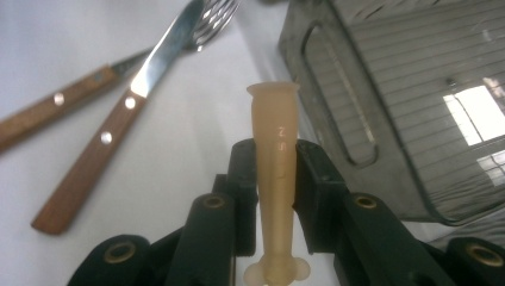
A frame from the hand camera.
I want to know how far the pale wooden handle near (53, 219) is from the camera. Depth: 14.5cm.
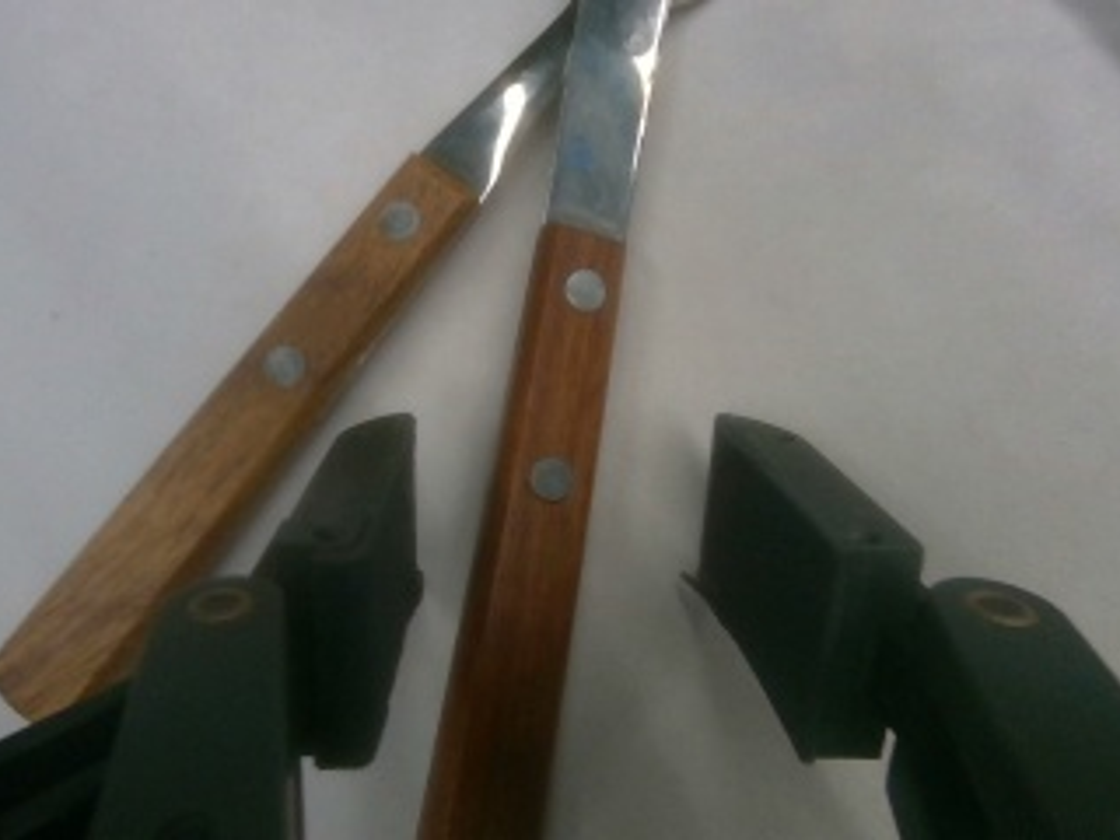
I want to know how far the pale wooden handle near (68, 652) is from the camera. Depth: 10.5cm.
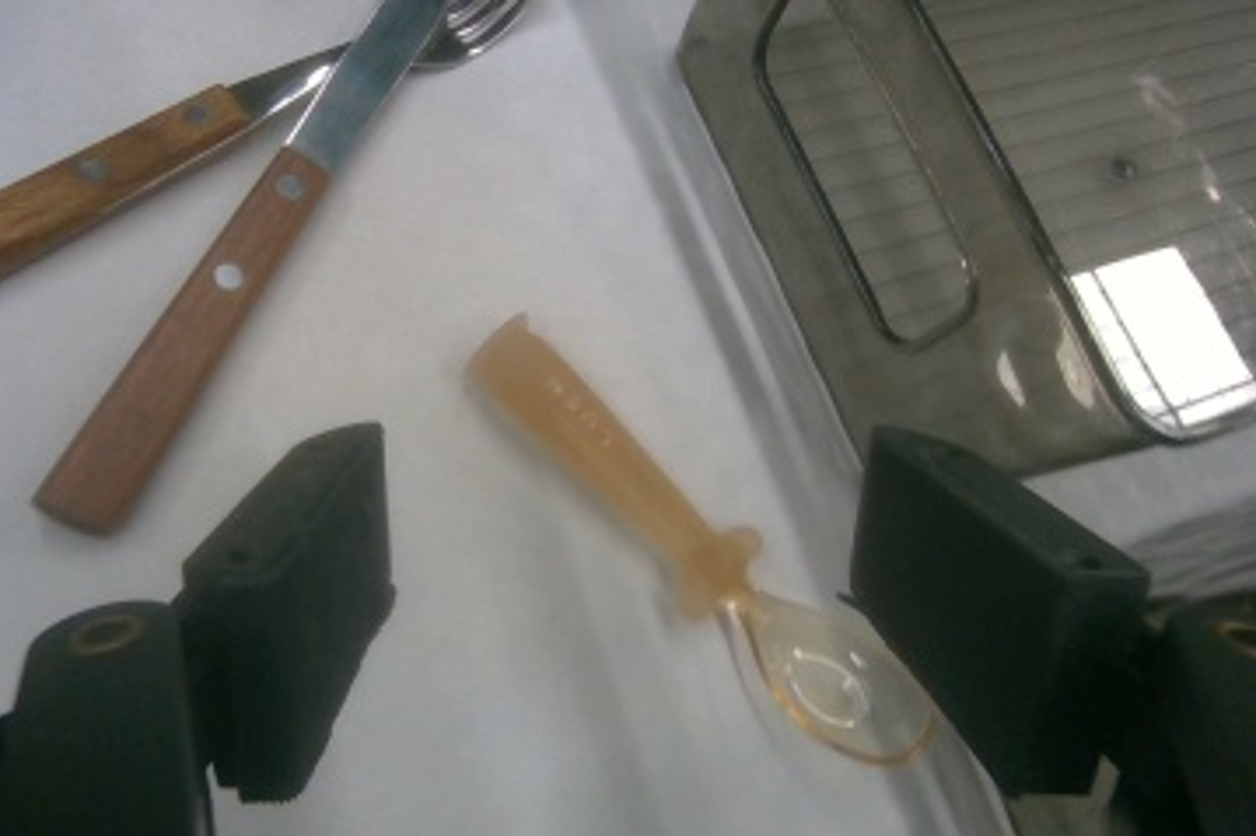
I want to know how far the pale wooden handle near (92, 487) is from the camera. Depth: 15.4cm.
